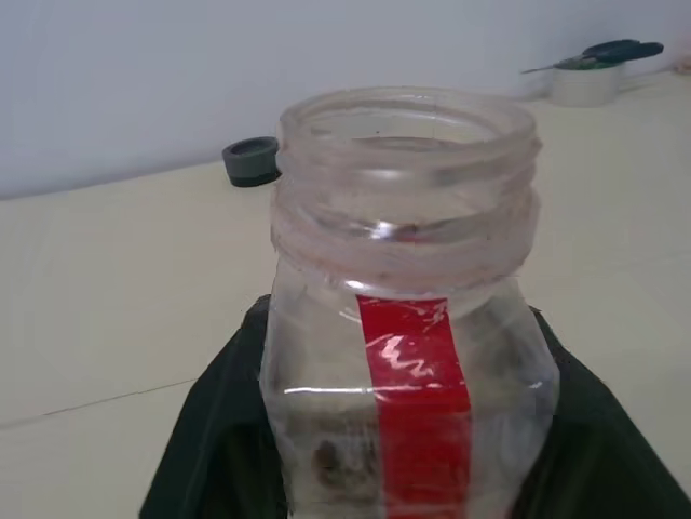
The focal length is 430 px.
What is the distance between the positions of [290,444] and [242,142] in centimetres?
48.2

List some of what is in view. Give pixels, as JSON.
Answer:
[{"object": "red label strip", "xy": [416, 401]}]

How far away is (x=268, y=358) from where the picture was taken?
67 millimetres

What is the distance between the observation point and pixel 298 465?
2.48 inches

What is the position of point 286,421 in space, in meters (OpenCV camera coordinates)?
(-0.008, 0.023, 0.061)

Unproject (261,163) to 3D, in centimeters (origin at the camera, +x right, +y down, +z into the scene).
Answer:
(-9.2, -10.7, 46.8)

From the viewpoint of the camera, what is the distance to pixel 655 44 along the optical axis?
51.9 cm

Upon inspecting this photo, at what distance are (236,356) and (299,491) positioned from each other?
0.075ft

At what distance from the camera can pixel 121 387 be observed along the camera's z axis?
24.2 cm

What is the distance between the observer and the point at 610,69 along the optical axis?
20.36 inches

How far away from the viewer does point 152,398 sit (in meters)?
0.233

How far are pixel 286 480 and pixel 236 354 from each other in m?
0.021

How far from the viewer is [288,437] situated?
0.061 m

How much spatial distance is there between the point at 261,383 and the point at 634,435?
5.6 centimetres

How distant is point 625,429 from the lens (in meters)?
0.063
